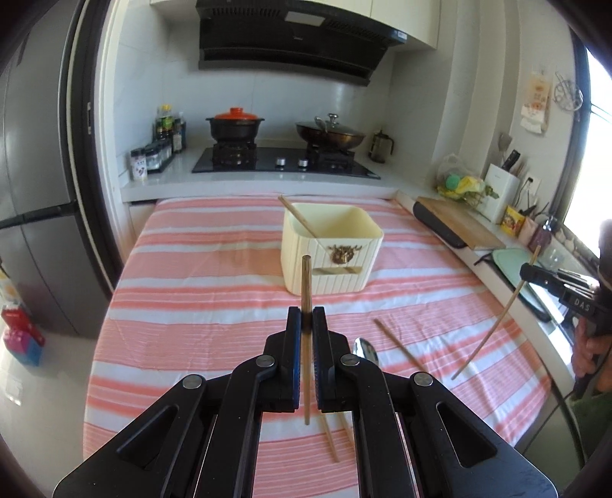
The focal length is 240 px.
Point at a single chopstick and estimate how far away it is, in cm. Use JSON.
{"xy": [400, 344], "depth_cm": 35.6}
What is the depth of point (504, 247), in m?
0.579
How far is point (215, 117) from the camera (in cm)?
78.8
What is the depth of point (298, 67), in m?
0.898
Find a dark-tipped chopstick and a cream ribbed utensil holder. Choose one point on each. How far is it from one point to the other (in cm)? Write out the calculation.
Dark-tipped chopstick: pixel (306, 283), depth ≈ 13.9 cm
Cream ribbed utensil holder: pixel (329, 275), depth ≈ 40.6 cm
Offset in the image plane ≈ 4.7 cm
Depth offset = 40.6 - 13.9 = 26.7 cm
Straight-line distance = sqrt(offset in the image plane^2 + depth offset^2) = sqrt(4.7^2 + 26.7^2) = 27.1 cm
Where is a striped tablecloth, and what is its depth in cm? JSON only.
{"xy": [198, 306], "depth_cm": 36.4}
